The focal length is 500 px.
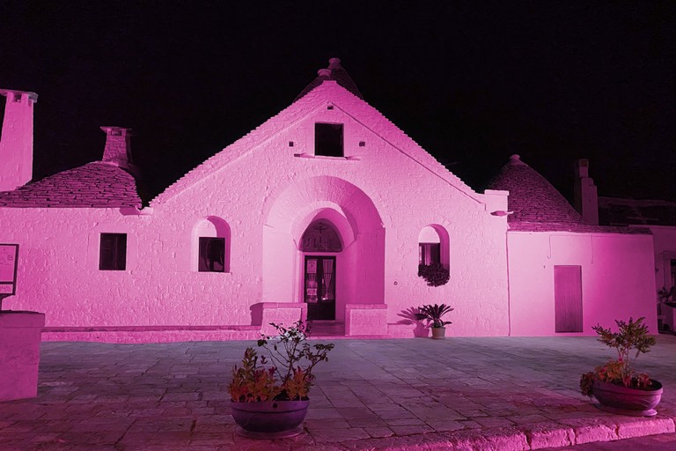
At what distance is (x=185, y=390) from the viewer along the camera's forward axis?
25.1 feet

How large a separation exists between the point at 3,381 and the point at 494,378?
7.75 metres

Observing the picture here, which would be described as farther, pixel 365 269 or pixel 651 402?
pixel 365 269

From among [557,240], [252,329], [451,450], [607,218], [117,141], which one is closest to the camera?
[451,450]

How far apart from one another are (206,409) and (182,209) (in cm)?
914

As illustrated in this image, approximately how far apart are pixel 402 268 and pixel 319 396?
8.67m

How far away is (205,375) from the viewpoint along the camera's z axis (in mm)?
8812

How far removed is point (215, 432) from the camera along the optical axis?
5.62m

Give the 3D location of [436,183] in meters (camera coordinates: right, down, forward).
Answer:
(3.19, -1.36, 16.14)

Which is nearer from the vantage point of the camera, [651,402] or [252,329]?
[651,402]

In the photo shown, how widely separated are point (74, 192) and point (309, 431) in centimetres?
1242

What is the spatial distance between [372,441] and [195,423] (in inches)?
85.2

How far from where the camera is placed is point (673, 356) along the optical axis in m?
12.5

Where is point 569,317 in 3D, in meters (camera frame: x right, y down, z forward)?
(7.85, 3.11, 16.80)

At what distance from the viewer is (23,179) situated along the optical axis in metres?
16.5

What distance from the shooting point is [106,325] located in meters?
14.2

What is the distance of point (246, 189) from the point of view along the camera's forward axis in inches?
598

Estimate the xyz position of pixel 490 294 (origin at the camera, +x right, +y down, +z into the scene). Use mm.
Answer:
(4931, 2231, 16031)

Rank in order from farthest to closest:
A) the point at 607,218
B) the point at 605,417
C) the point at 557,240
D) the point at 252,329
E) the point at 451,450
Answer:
the point at 607,218 → the point at 557,240 → the point at 252,329 → the point at 605,417 → the point at 451,450

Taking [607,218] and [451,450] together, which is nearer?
[451,450]

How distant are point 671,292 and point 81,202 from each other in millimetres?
22663

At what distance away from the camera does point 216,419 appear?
6.12 meters

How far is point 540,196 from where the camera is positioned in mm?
19688
